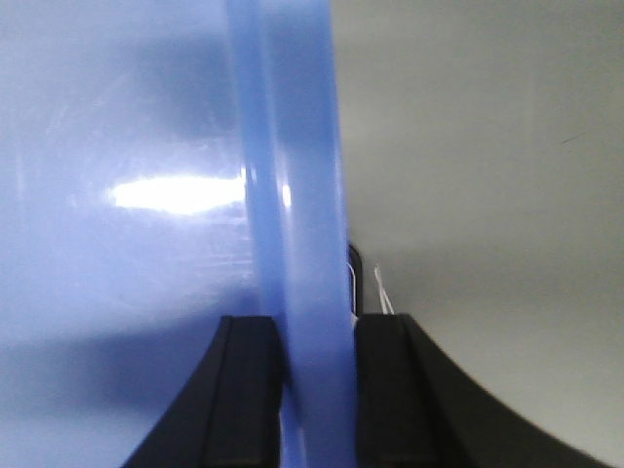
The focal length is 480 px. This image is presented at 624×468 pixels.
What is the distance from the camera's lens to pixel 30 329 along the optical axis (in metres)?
0.143

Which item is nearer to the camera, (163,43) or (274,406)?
(274,406)

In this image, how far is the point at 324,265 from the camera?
10.7 cm

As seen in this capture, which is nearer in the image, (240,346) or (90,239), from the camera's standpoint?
(240,346)

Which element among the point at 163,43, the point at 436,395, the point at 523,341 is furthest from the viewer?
the point at 523,341

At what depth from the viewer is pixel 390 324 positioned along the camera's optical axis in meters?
0.105

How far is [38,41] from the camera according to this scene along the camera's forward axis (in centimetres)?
13.3

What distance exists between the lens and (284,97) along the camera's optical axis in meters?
0.107

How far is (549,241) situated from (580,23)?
432 mm

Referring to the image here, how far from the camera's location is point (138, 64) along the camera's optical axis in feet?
0.433

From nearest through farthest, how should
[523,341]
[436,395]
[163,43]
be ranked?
[436,395] < [163,43] < [523,341]

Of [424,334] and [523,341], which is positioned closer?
[424,334]

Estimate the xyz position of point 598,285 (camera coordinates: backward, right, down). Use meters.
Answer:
(-1.283, 0.756, 0.178)

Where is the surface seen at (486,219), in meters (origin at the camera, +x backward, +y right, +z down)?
(-0.962, 0.347, 0.004)

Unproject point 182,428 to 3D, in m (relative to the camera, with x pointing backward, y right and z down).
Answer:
(-0.077, -0.020, 0.033)

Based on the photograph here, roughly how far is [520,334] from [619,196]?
30.6 cm

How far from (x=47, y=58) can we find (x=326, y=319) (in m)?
0.104

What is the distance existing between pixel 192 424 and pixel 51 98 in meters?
0.101

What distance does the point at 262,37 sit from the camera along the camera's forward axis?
0.347ft

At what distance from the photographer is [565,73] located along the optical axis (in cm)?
95.7

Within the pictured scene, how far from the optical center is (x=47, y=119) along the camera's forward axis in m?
0.134

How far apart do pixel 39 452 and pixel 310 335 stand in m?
0.103

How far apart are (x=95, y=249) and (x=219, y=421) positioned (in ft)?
0.264
